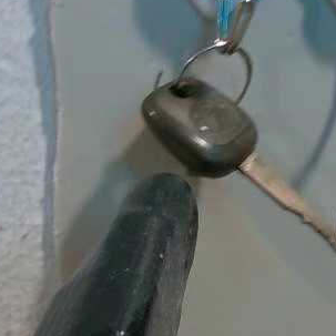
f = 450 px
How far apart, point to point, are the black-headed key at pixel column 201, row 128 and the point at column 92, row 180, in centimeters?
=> 4.2 centimeters
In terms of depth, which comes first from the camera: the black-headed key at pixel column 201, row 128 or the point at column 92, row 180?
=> the black-headed key at pixel column 201, row 128
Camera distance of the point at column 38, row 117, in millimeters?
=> 142 millimeters
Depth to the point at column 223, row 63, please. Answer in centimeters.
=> 15.1 centimeters
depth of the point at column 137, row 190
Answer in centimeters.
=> 10.4 centimeters
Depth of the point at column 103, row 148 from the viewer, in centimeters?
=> 14.8 centimeters
